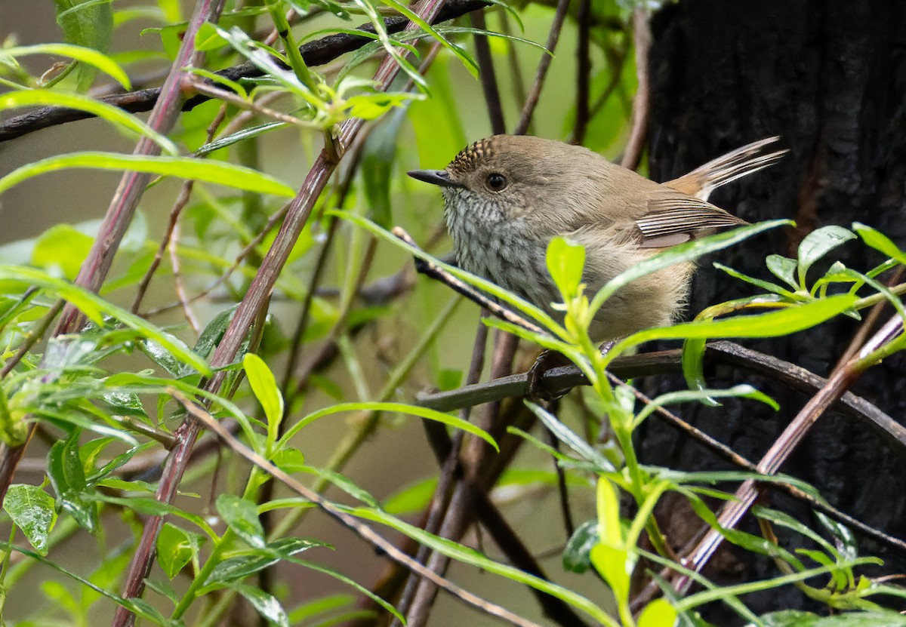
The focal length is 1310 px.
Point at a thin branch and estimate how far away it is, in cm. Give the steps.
Position in the image: (642, 90)
Opposite edges: (634, 168), (643, 9)
Size in the image = √((643 - 634)² + (168 - 9)²) = 159 px
True size ≈ 4.2 cm
Depth = focal length · true size / size in the image = 1310 · 4.2 / 159 = 34.6 cm
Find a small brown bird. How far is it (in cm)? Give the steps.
Position in the image: (588, 214)
Opposite edges: (408, 173), (743, 222)
Size in the image = √((743 - 408)² + (222 - 173)²) = 339 px
True size ≈ 9.6 cm
Depth = focal length · true size / size in the image = 1310 · 9.6 / 339 = 37.1 cm
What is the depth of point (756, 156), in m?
0.325
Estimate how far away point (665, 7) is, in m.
0.332
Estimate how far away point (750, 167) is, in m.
0.324
